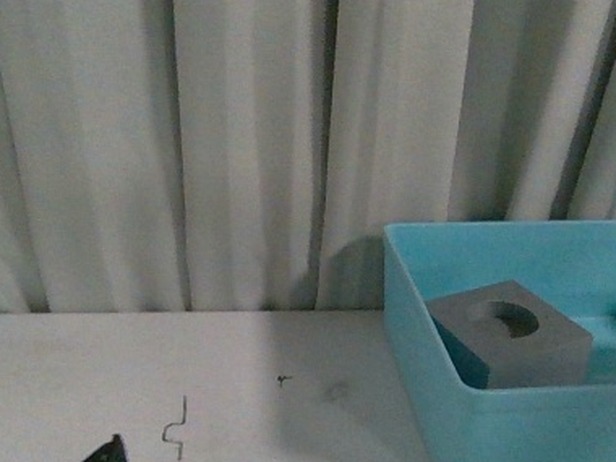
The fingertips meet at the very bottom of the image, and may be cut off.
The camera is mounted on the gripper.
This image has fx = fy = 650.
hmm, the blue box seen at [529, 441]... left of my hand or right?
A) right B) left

A

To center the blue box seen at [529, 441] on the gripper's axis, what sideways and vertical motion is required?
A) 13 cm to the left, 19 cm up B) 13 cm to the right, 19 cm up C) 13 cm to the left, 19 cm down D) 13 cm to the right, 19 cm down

D

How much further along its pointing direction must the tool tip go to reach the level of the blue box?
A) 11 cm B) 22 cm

B

